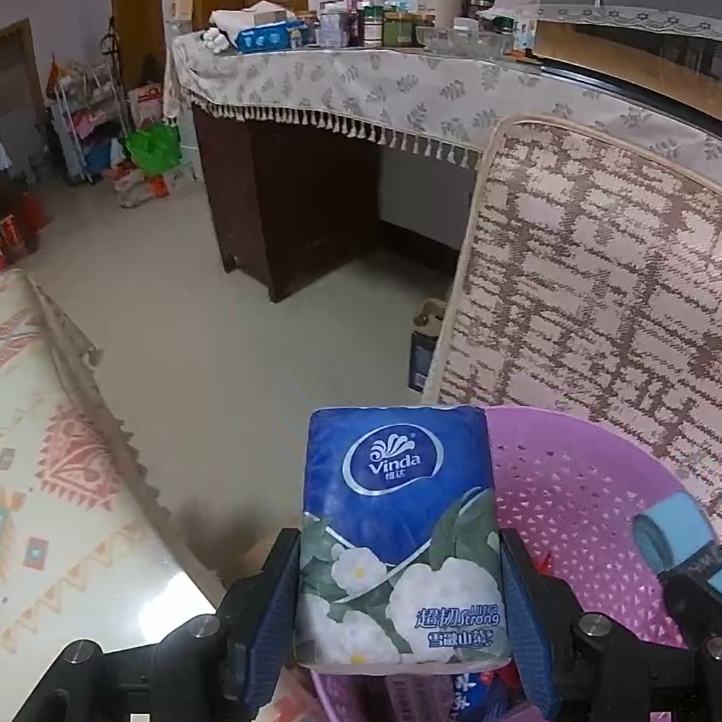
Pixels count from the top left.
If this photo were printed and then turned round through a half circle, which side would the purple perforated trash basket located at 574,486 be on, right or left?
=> left
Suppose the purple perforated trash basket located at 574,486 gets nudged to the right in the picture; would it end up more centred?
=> no
